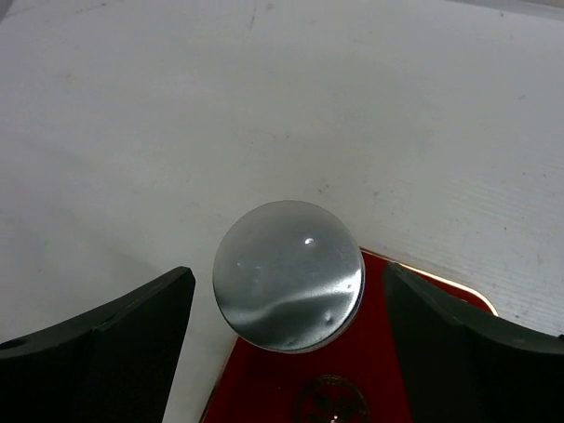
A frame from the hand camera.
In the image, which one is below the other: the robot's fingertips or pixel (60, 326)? pixel (60, 326)
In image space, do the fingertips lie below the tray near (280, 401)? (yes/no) no
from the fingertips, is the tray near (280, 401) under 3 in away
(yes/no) no
